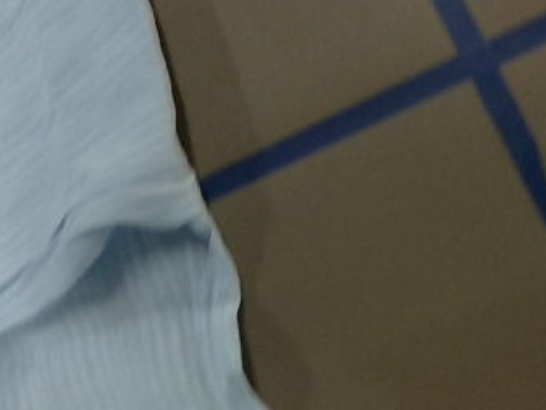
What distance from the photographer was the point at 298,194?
0.270m

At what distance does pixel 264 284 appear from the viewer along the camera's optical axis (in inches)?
10.69

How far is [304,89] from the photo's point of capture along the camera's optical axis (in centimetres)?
27.2

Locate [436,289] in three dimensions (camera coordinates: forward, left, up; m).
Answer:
(0.255, -0.056, -0.029)

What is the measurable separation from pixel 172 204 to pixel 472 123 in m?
0.108

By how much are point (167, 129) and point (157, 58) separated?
0.090 ft

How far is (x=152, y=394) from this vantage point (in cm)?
27.7

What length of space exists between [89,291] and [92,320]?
0.036ft

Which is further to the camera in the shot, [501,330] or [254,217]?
[254,217]

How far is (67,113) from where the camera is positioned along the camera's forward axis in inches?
11.21

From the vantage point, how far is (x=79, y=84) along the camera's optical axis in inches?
11.14

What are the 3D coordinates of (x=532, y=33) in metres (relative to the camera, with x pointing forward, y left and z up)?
(0.251, -0.089, 0.059)

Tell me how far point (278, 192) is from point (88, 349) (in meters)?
0.094

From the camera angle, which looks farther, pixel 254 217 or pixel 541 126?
pixel 254 217

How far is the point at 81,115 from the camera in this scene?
0.920 ft

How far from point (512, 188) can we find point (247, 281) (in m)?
0.099

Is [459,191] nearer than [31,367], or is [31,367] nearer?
[459,191]

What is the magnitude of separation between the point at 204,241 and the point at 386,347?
0.075m

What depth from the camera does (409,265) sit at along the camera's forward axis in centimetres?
25.8

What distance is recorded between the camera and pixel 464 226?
0.254 metres

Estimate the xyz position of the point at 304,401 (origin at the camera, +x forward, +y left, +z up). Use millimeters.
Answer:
(266, -11, -69)
